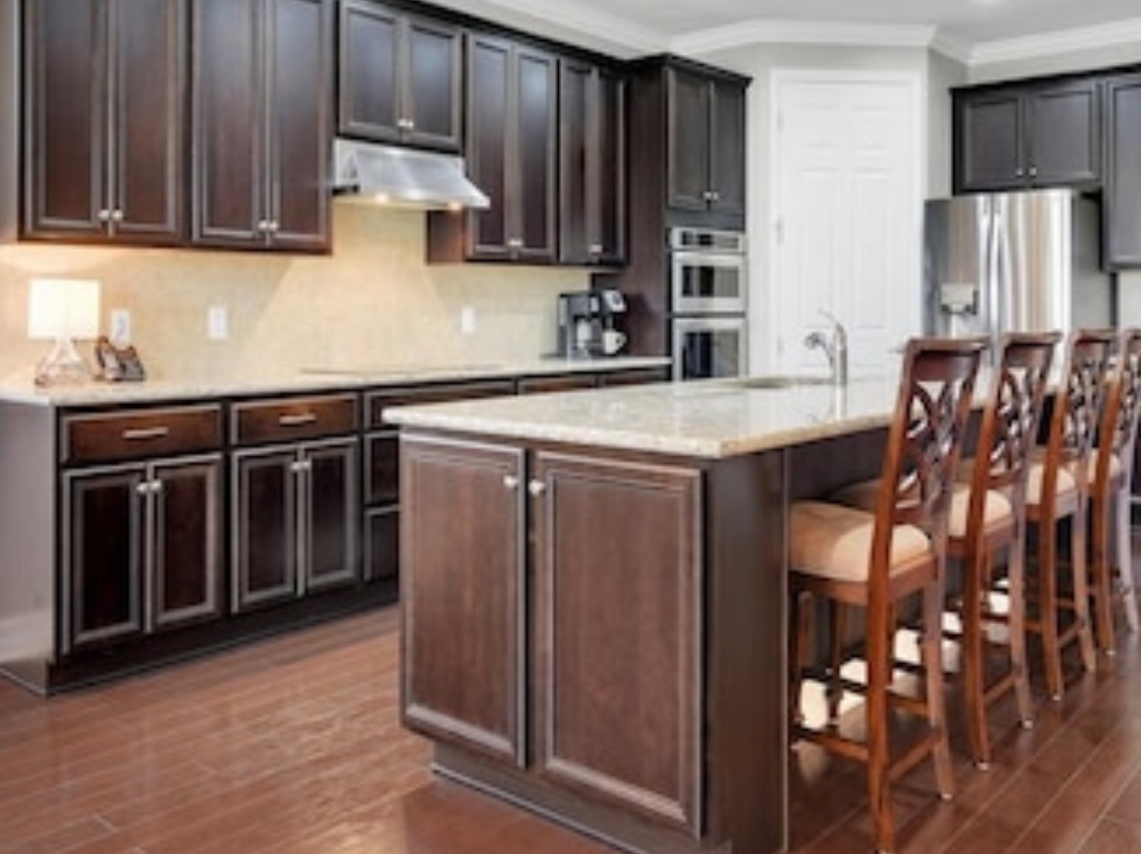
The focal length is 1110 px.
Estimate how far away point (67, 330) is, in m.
3.771
